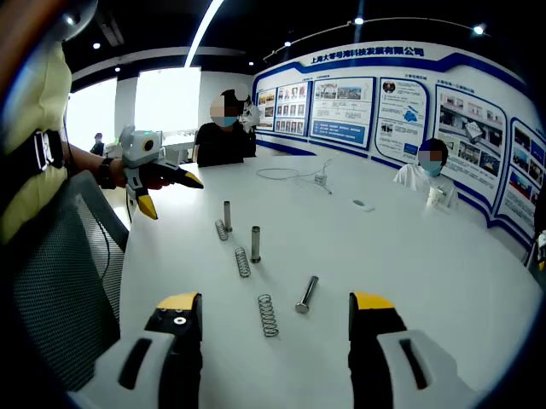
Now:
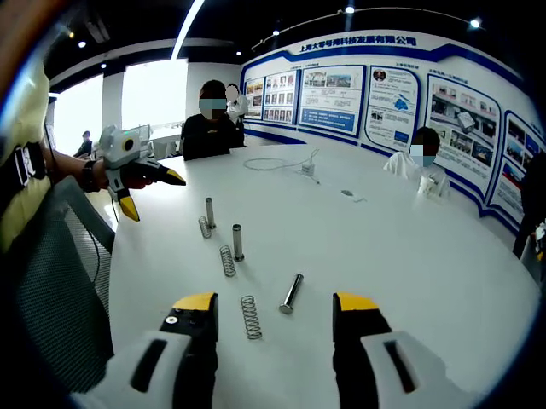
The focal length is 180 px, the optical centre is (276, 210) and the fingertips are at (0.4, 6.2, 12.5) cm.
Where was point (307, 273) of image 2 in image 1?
[320, 275]
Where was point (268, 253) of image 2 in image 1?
[283, 256]
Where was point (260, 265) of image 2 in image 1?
[276, 266]
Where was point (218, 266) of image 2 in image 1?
[233, 267]
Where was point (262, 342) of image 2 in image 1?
[278, 340]
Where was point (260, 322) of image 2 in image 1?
[277, 320]
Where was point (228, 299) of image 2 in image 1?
[243, 298]
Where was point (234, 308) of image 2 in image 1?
[250, 306]
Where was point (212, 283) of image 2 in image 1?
[227, 283]
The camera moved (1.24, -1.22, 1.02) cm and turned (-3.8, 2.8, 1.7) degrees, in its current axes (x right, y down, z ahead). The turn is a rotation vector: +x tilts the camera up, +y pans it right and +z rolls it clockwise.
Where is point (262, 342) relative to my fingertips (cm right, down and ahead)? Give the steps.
Match in image 1: (278, 340)
Lens distortion: too large to triangulate
Estimated depth: about 15.0 cm
Right of the camera: about -1.5 cm
Down from the camera: about 13.8 cm
Offset = (right, down, depth) - fingertips = (-1.5, 13.8, 15.0) - (0.4, 6.2, 12.5) = (-1.9, 7.6, 2.5) cm
Is that point where the fingertips would close? no
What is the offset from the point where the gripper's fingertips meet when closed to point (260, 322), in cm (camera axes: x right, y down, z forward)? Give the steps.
Match in image 1: (277, 320)
Lens distortion: large, but it mostly cancels out here
Corrected for the turn = (277, 320) rotated by (3.8, -2.8, -1.7) degrees = (271, 304)
Shift in y = 304 - 322 = -18 px
Pixels from centre = 304 - 210 = 94 px
Depth = (focal length * move down - pixels from centre * move ahead) / shift = (180 * (-1.22) - 94 * 1.02) / (-18) = (-219.6 - 95.88) / (-18) = -315.48 / (-18) = 17.5 cm
Right of the camera: about -1.8 cm
Down from the camera: about 12.7 cm
Offset = (right, down, depth) - fingertips = (-1.8, 12.7, 17.5) - (0.4, 6.2, 12.5) = (-2.2, 6.5, 5.0) cm
Is that point where the fingertips would close? no
